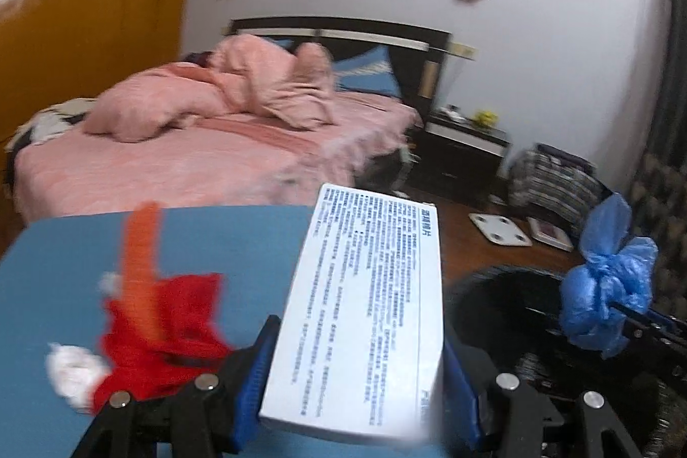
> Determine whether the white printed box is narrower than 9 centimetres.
Yes
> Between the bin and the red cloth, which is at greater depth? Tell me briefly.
The bin is deeper.
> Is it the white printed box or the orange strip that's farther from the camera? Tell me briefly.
The orange strip is the farther one.
